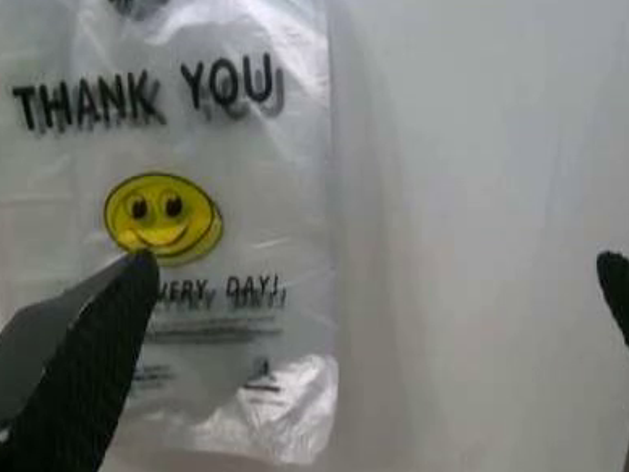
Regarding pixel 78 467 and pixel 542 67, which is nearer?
pixel 78 467

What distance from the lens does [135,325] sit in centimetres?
10.9

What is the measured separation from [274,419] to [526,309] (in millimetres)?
270

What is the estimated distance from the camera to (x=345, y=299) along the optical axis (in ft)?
1.774

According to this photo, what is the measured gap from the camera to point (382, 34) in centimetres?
48.0

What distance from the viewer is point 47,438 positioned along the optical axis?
0.256 feet

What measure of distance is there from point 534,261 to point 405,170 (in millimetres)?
150

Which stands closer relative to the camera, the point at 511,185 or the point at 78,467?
the point at 78,467

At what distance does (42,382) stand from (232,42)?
0.396 metres

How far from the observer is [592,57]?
0.476 meters

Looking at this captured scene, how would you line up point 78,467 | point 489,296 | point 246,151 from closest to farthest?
point 78,467 < point 246,151 < point 489,296

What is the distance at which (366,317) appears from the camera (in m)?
0.545

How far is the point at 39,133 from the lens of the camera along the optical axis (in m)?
0.486

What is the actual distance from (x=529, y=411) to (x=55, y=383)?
0.570 meters

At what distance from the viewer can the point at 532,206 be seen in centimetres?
51.1

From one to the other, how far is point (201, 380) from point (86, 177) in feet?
0.587

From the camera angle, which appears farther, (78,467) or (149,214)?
(149,214)

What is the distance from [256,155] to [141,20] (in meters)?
0.130

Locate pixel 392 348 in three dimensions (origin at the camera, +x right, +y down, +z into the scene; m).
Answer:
(0.082, 0.089, 0.552)

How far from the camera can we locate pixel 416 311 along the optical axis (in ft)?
1.774

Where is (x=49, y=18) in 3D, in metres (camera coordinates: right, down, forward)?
(-0.232, -0.142, 0.464)

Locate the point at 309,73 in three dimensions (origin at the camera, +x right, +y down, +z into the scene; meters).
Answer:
(-0.004, -0.102, 0.446)

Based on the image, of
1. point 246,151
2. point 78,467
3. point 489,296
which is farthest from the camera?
point 489,296
